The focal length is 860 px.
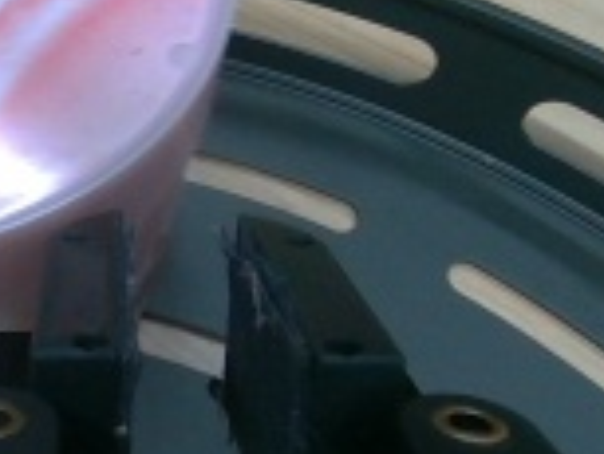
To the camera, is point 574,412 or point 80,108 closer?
point 80,108

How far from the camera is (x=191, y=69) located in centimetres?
10.9

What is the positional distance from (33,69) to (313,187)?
9.5 cm

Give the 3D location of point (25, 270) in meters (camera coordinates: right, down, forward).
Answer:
(-0.031, 0.005, 0.093)

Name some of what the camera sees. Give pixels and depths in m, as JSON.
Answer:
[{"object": "holder", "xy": [523, 313], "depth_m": 0.187}]

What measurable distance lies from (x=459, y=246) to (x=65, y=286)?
0.391 feet

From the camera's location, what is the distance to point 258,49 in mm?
192

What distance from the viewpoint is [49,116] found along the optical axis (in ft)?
0.328

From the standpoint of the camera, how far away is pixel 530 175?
0.198m

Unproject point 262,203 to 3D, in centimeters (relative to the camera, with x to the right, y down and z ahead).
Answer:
(-0.9, -0.5, 18.3)

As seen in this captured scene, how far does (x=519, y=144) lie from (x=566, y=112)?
0.013 metres

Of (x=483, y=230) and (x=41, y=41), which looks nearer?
(x=41, y=41)

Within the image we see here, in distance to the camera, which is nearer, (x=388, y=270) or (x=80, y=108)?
(x=80, y=108)

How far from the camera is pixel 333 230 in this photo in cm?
18.4

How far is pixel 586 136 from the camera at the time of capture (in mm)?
200

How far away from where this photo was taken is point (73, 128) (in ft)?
0.328

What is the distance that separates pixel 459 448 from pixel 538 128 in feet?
0.438

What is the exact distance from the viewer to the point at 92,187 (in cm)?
9.8
